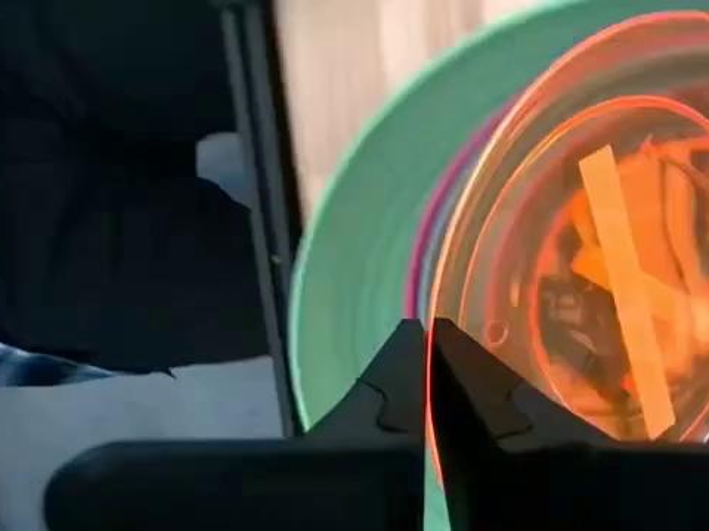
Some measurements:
Query: Report the depth value at point (281, 77).
Result: Estimated at 22.2 cm.
Query: Report the depth value at point (417, 236).
Result: Estimated at 18.5 cm.
Query: Report the depth value at point (37, 238).
Result: Estimated at 33.0 cm.
Query: Report the depth value at point (467, 382).
Result: Estimated at 7.3 cm.
Query: Report the depth value at point (662, 227).
Result: Estimated at 15.2 cm.
Query: Report the depth value at point (380, 309).
Result: Estimated at 19.0 cm.
Query: Point (46, 176) closer than 10 cm to the lens? Reply YES or NO.
Result: NO
